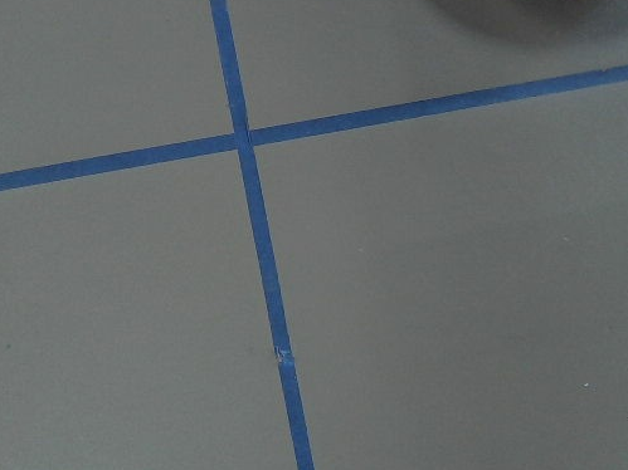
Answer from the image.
Roughly how far is the surface at 97,32 from the surface at 5,162 in the actual scene in inches? Leave out the unit.
Answer:
3.8
What distance is the surface at 360,453 from the camera at in inches? Leave out the unit.
Answer:
14.4
Estimate depth: the surface at 616,58. Measure in inches. Leave out the unit.
Answer:
14.9
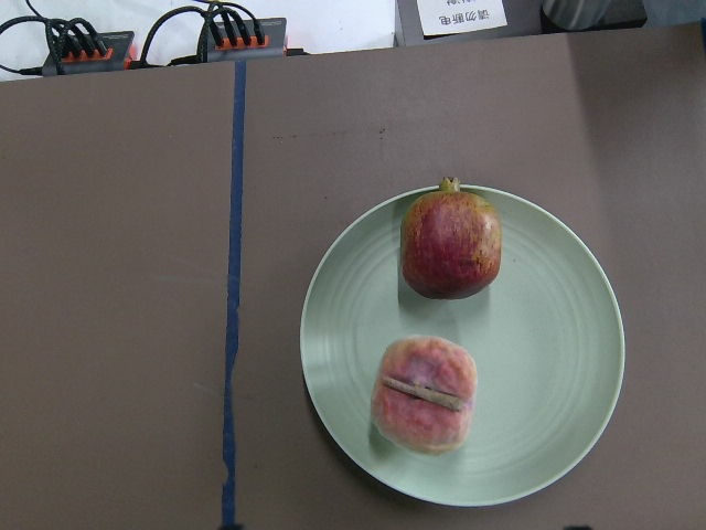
Roughly how far is the surface at 285,364 from the surface at 127,338 in the actual scene in inches? Leave out the unit.
Answer:
5.2
What distance is the surface at 385,406 from the camera at in inches? Leave out the unit.
Answer:
12.6
Estimate depth: the surface at 505,22. Measure in inches. Leave out the unit.
Answer:
19.4
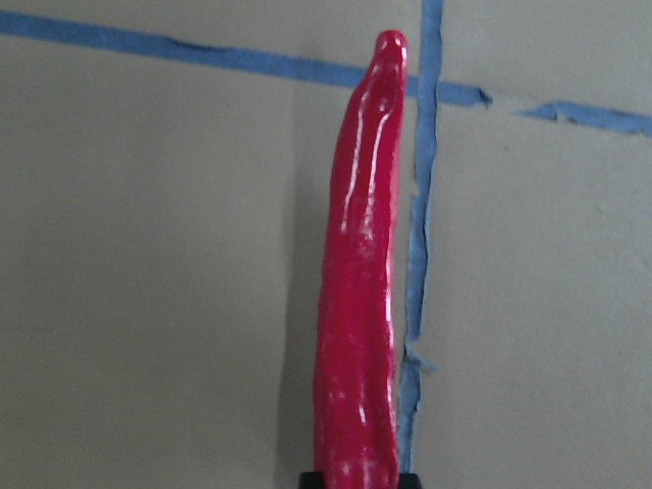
Roughly how far is the surface at 291,257 from the surface at 606,253 in the actual scene in inches? Leave out the unit.
Answer:
5.4
What distance is the surface at 576,203 from the camera at in inches? Leave out the unit.
Answer:
8.1
Estimate depth: the surface at 98,405. Measure in inches. Leave out the unit.
Answer:
6.8
